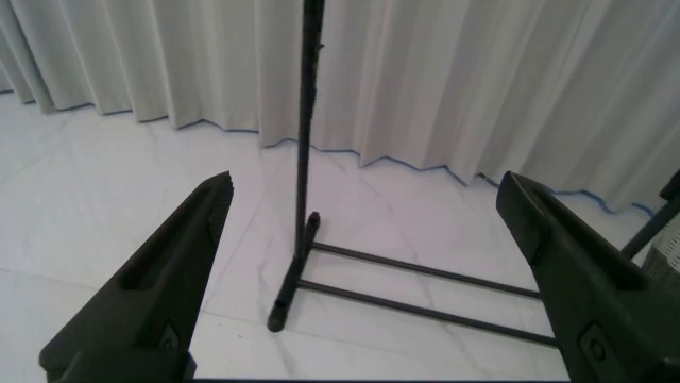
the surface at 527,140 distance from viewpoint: 125cm
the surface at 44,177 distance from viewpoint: 113cm
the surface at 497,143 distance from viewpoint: 130cm
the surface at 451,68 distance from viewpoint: 117cm
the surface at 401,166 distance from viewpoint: 144cm
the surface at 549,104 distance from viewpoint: 117cm
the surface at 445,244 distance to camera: 112cm
